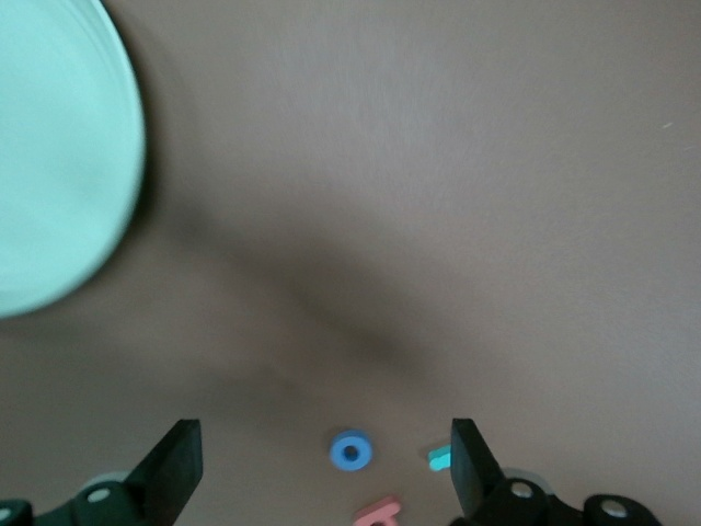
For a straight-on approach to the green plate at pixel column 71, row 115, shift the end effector 13.6cm left and 13.6cm up.
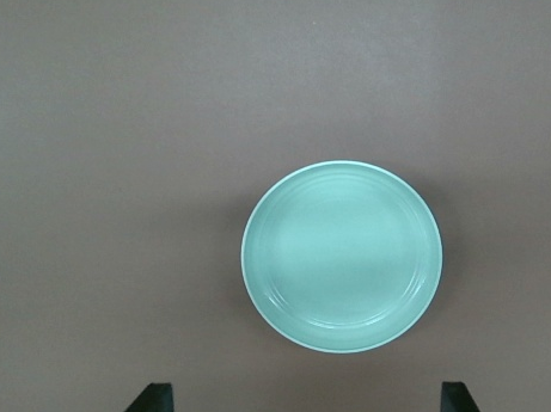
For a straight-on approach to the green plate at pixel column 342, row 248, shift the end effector 1.5cm right and 0.4cm up.
